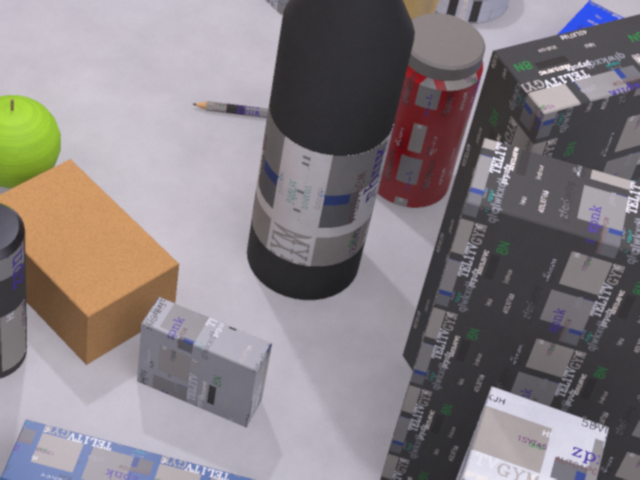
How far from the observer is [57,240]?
40.90 inches

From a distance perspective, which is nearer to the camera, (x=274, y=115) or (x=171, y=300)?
(x=274, y=115)

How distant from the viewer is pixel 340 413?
3.420ft

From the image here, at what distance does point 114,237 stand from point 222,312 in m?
0.101

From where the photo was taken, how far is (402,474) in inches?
38.68

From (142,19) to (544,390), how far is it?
1.898ft

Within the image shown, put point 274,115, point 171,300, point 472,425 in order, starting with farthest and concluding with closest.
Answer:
point 171,300 > point 274,115 > point 472,425

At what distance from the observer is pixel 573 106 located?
84.1cm

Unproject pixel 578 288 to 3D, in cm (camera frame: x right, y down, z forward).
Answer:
(14.3, 2.7, 81.3)

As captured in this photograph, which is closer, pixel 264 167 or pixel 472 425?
pixel 472 425

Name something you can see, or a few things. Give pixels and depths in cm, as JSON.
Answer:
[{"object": "jar", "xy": [432, 110], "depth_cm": 109.9}]

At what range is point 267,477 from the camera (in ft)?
3.277

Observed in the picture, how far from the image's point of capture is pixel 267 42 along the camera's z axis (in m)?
1.296

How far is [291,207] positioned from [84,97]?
26.9 cm

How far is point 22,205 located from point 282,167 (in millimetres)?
193

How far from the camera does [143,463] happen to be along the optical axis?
0.947m

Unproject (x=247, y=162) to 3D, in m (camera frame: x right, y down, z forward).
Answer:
(-0.059, -0.063, 1.195)

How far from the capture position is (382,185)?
1173mm
